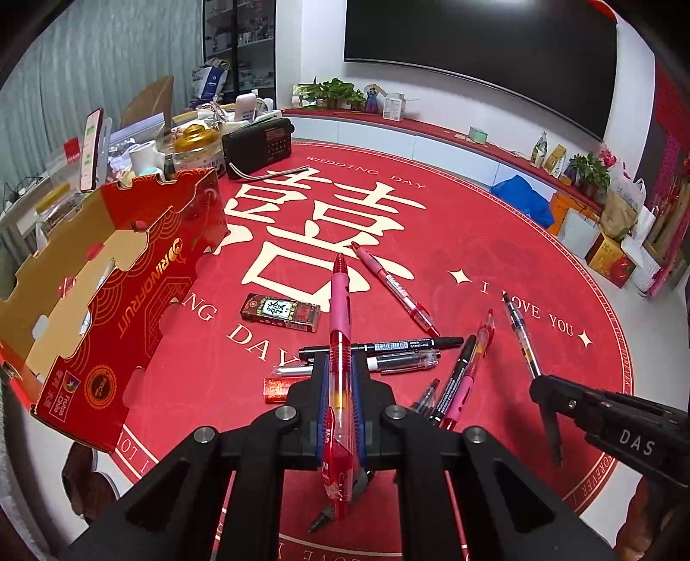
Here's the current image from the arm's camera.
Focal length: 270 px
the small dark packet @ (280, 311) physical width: 2.5 cm
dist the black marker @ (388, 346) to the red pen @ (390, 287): 7.0 cm
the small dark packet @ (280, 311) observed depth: 22.2 cm
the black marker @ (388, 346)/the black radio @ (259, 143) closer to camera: the black marker
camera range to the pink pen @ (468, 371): 19.0 cm
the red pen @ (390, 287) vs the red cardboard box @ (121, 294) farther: the red pen
